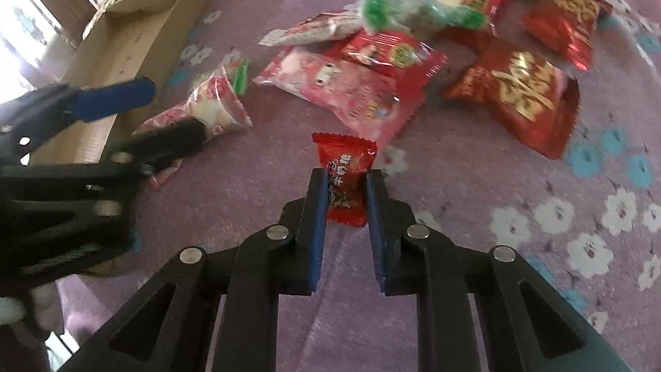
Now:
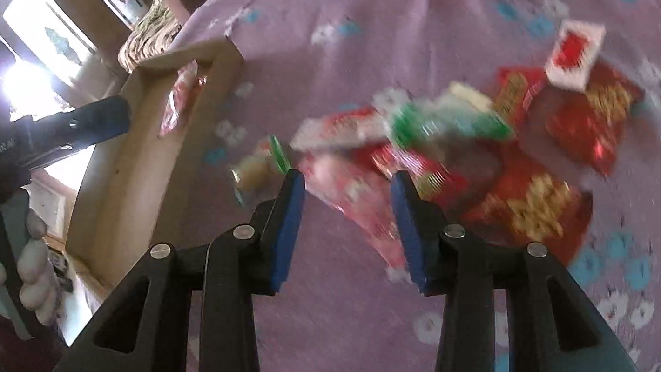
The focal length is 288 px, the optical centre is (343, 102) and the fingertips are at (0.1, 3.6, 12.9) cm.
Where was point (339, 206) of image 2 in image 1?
[309, 91]
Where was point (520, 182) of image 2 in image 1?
[501, 57]
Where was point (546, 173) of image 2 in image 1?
[526, 52]
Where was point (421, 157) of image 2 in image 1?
[396, 34]
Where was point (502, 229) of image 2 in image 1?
[488, 104]
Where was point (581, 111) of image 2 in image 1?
[551, 12]
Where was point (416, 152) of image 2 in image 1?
[391, 32]
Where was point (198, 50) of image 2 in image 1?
out of view
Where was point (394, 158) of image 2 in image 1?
[368, 42]
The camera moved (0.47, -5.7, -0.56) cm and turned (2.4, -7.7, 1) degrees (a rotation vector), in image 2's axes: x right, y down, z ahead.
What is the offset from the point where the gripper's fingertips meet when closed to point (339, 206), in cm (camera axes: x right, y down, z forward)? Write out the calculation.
Match in image 1: (309, 91)
Lens distortion: small
With the camera's turn undone = (309, 91) rotated by (-2.4, 7.7, -1) degrees = (348, 103)
Disparity in y = 103 - 206 = -103 px
Pixels from centre = 103 - 102 = 1 px
Depth = (focal length * move down - pixels from centre * move ahead) / disparity = (288 * (-5.7) - 1 * (-0.56)) / (-103) = (-1641.6 - (-0.56)) / (-103) = -1641.04 / (-103) = 15.9 cm
Right of the camera ~ -0.2 cm
Down from the camera ~ 6.0 cm
Offset = (right, down, depth) - fingertips = (-0.2, 6.0, 15.9) - (0.1, 3.6, 12.9) = (-0.3, 2.4, 3.0) cm
Would closing now pinch that exact spot? no
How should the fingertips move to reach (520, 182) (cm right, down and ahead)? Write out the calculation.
Match in image 1: (501, 57)
Lens distortion: too large to triangulate
Depth by eye ~ 11.6 cm
Right of the camera ~ 8.5 cm
Down from the camera ~ 3.8 cm
Offset = (right, down, depth) - fingertips = (8.5, 3.8, 11.6) - (0.1, 3.6, 12.9) = (8.4, 0.2, -1.3) cm
Would closing now pinch that exact spot? no
